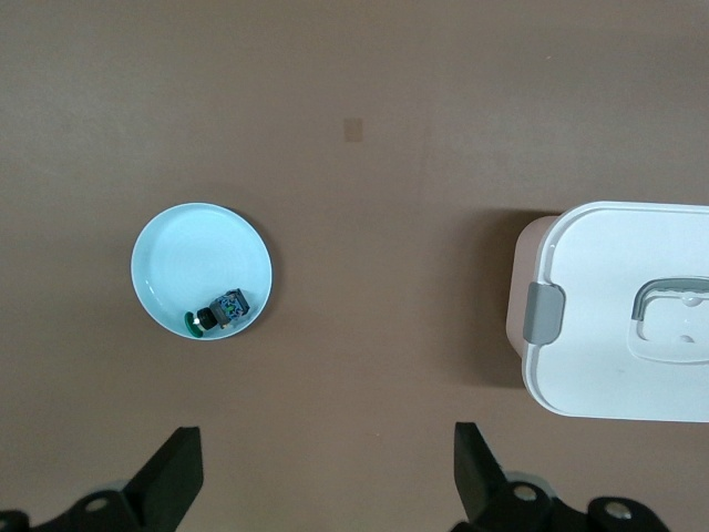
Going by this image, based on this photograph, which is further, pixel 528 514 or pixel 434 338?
pixel 434 338

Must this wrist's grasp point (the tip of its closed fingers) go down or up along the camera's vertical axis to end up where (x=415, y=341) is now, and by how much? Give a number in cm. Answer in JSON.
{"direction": "down", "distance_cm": 3.8}

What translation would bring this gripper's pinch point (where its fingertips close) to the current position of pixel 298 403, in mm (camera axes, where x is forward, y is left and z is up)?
(458, 76, -131)

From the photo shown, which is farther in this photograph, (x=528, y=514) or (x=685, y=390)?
(x=685, y=390)

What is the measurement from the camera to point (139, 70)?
0.528 metres

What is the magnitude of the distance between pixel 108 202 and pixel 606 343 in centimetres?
62.4

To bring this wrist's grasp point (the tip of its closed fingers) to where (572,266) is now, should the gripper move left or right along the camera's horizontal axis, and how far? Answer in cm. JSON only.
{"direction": "right", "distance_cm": 22.9}

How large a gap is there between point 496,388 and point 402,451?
16.9cm

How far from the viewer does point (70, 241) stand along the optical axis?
0.568m

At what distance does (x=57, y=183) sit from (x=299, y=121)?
326 mm

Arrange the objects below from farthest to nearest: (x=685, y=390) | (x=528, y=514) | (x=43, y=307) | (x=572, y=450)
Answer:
1. (x=572, y=450)
2. (x=43, y=307)
3. (x=685, y=390)
4. (x=528, y=514)

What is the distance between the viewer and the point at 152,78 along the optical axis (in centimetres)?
53.0

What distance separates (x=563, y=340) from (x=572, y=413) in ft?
0.289

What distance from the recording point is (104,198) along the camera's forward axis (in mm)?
558

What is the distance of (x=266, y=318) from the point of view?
1.955 ft

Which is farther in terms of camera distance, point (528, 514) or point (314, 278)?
point (314, 278)

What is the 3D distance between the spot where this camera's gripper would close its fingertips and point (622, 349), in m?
0.412

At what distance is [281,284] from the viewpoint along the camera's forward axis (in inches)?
23.10

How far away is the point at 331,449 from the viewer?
0.639 m

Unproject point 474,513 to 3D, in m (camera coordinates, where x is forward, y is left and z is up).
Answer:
(0.112, -0.031, -0.064)

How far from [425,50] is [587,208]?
0.277m

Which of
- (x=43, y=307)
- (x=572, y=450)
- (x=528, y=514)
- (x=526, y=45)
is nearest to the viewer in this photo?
(x=528, y=514)

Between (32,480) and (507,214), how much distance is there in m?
0.791

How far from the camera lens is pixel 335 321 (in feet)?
1.966

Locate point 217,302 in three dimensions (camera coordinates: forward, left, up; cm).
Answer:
(56.2, 18.4, -4.1)

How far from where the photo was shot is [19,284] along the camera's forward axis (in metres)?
0.578

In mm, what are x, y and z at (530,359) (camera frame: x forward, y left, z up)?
(460, -185, -96)
